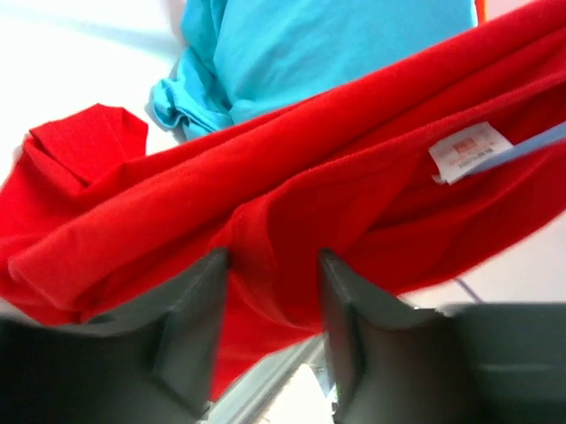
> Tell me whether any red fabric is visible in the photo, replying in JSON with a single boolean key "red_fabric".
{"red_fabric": true}
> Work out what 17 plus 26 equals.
It's 43.
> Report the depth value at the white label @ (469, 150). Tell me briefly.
Looks like 16.1 centimeters.
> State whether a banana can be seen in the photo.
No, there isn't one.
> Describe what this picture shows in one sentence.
Two dark gripper fingers reach toward a piece of red cloth with a white tag, with a blue cloth lying beyond it on a pale surface.
